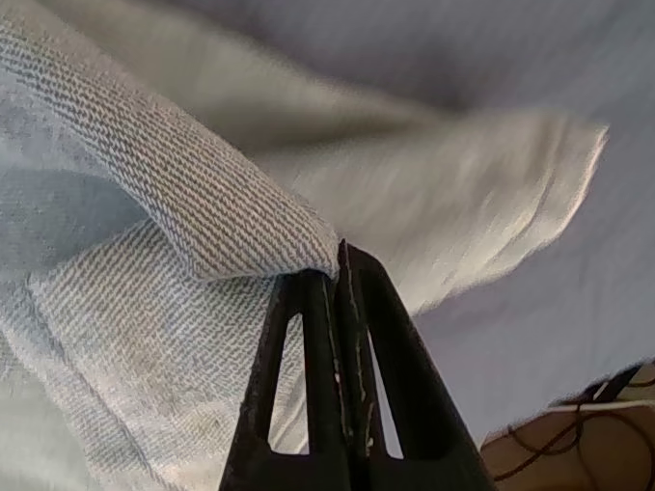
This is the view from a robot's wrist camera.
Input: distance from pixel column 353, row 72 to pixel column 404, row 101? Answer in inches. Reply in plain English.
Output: Straight-line distance, pixel column 353, row 72 to pixel column 404, row 101: 1.1 inches.
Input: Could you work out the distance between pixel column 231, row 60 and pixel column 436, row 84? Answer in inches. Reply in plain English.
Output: The segment joining pixel column 231, row 60 and pixel column 436, row 84 has a length of 3.5 inches.
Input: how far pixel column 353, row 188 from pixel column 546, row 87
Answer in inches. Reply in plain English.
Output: The estimated distance from pixel column 546, row 87 to pixel column 353, row 188 is 4.4 inches.
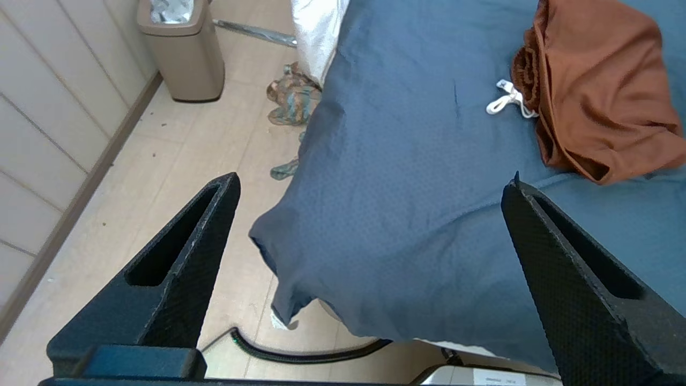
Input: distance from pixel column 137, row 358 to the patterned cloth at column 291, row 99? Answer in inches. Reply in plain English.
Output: Straight-line distance, pixel column 137, row 358 to the patterned cloth at column 291, row 99: 39.6 inches.
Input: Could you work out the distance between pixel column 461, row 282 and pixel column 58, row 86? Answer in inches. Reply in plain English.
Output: The segment joining pixel column 461, row 282 and pixel column 58, row 86 has a length of 35.9 inches.
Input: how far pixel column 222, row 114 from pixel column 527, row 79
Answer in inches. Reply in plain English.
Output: The estimated distance from pixel column 527, row 79 to pixel column 222, row 114 is 33.5 inches.
